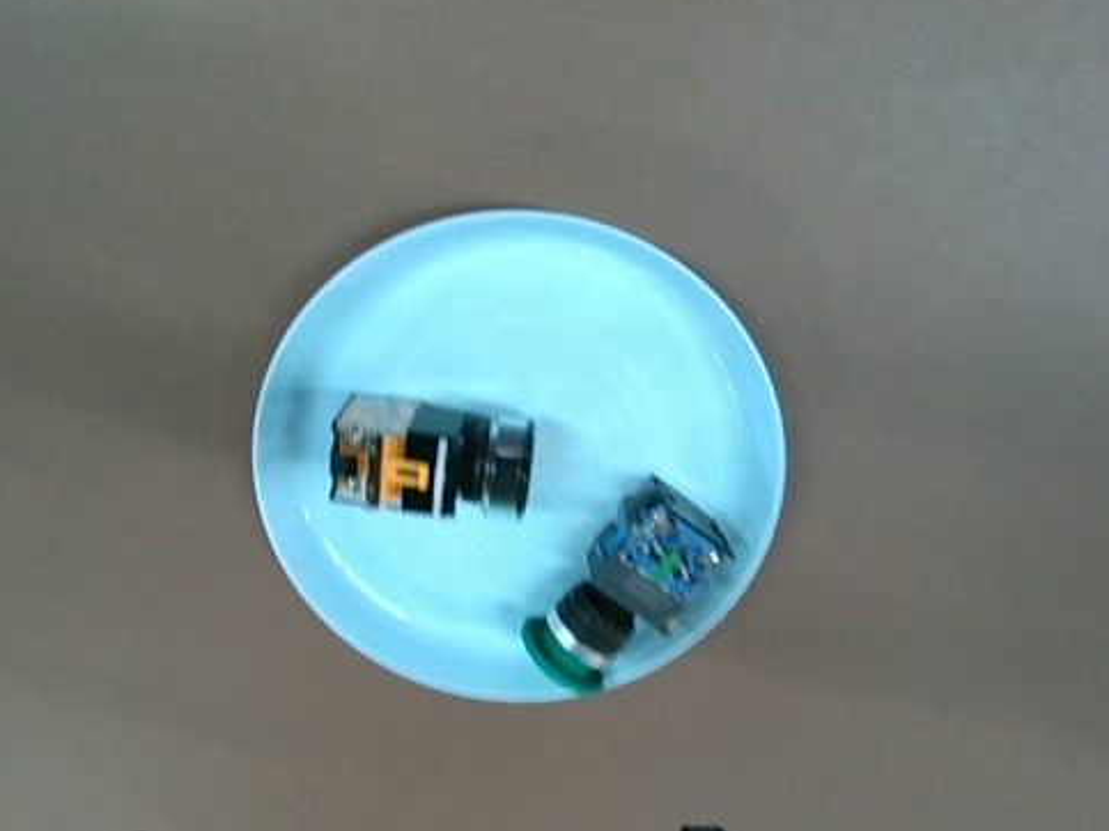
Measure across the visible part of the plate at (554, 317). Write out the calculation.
Physical size: about 18.3 cm
Edges: (253, 455), (784, 455)
Size in pixels = 784 - 253 = 531 px
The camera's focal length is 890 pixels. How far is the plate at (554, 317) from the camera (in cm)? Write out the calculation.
Depth = focal length * physical size / size in pixels = 890 * 18.3 / 531 = 30.7 cm
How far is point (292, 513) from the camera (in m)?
0.329
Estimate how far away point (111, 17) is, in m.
0.272
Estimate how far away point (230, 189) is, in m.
0.292
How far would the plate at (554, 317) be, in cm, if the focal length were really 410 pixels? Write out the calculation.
Depth = focal length * physical size / size in pixels = 410 * 18.3 / 531 = 14.1 cm
